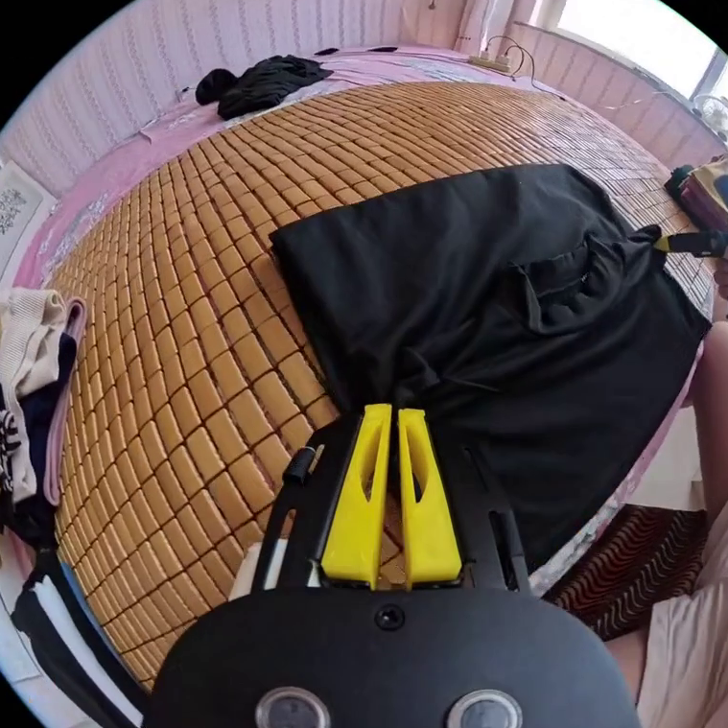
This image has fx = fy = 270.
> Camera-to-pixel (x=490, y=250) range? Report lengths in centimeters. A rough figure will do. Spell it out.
twenty-two centimetres
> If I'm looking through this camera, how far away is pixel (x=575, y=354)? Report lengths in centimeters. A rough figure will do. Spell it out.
twenty centimetres
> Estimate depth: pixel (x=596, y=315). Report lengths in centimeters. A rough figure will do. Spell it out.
twenty-one centimetres
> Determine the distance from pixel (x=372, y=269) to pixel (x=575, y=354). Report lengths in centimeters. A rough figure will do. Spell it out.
twenty centimetres
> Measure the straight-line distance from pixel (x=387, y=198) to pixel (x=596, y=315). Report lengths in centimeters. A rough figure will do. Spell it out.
twenty-four centimetres
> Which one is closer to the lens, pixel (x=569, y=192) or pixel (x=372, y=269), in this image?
pixel (x=372, y=269)
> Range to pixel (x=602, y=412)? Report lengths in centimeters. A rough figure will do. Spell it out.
eighteen centimetres
